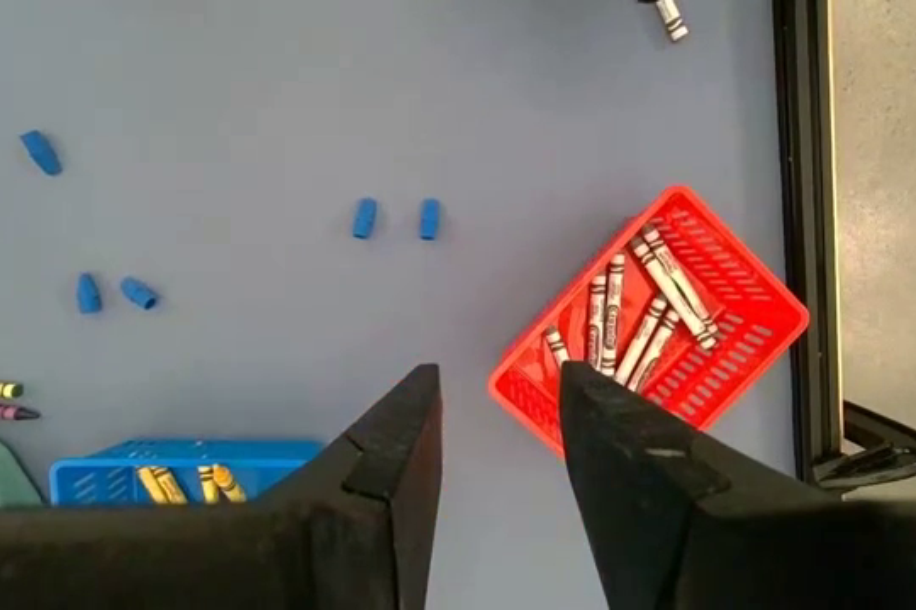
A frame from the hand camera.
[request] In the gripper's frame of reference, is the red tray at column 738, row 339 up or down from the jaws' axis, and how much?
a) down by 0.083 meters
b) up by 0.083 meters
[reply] a
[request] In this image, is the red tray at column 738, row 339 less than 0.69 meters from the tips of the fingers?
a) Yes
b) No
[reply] a
